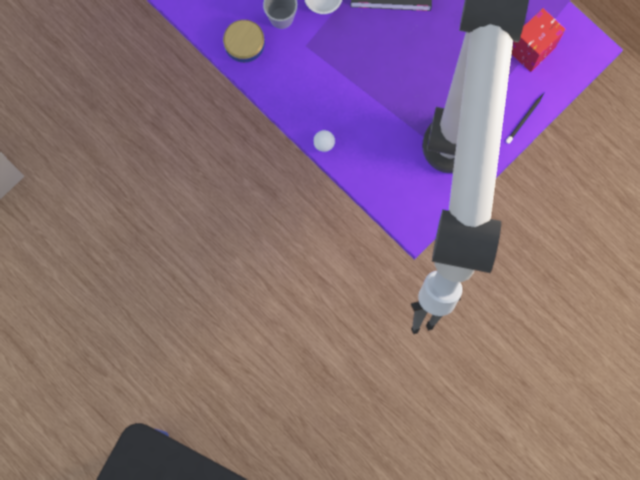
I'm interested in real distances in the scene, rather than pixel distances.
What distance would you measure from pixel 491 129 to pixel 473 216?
0.461 feet

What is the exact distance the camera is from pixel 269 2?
2674 mm

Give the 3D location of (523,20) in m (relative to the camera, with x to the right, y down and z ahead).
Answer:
(0.317, -0.342, 2.024)

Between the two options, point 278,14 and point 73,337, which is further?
point 73,337

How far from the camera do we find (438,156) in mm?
2630

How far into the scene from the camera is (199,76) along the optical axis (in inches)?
138.23

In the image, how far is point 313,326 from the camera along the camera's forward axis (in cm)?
338.8

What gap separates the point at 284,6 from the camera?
271.5cm

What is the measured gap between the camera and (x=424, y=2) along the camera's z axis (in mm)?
2696

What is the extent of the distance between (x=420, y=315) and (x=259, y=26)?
771mm

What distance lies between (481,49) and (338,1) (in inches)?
28.60

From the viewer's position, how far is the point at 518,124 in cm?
266.9

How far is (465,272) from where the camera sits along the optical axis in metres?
2.122

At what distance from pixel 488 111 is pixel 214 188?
1.509 metres

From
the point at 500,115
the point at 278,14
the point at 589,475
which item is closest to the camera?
the point at 500,115

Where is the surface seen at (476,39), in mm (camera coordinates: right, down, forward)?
(247, -316, 2049)

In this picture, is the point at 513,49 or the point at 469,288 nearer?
the point at 513,49
